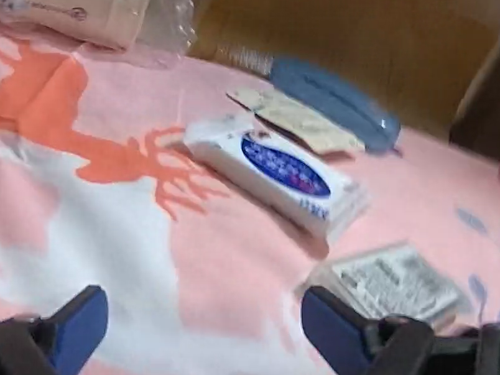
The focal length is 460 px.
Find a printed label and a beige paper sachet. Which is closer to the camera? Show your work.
Printed label: at (396, 282), depth ≈ 21.5 cm
Beige paper sachet: at (296, 119), depth ≈ 35.8 cm
Compare the depths: 21.5 < 35.8
Closer to the camera: printed label
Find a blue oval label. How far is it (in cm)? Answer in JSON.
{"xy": [278, 176], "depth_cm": 25.3}
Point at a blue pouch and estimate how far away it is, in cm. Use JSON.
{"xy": [334, 100], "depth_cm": 41.1}
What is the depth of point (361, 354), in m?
0.097
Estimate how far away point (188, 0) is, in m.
0.367
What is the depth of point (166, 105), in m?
0.316
